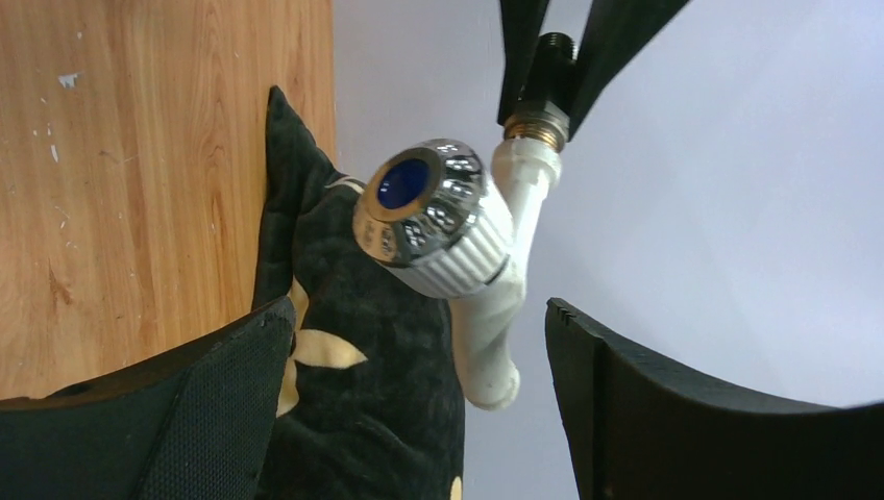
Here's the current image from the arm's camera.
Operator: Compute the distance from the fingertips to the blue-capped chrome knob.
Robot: 5.2 cm
